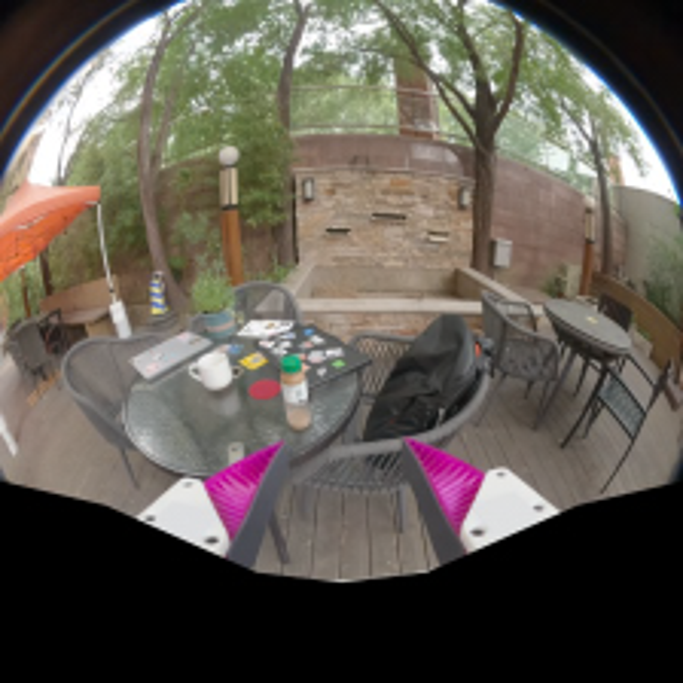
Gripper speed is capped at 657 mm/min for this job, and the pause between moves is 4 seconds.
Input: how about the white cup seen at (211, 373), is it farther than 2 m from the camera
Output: no
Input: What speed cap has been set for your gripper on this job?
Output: 657 mm/min
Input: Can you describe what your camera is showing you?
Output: An outdoor patio with a round table holding a mug, a bottle and sticker-covered items, a black backpack on a chair, and trees and a stone wall behind, with two magenta gripper fingers in front.
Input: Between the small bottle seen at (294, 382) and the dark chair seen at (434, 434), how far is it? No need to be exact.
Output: roughly 0.3 m
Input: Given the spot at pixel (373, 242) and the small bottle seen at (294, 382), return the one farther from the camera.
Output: the spot at pixel (373, 242)
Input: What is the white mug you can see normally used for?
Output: It is normally used for holding drinks such as coffee or tea.
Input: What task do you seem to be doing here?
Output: Probably reaching for something on the table
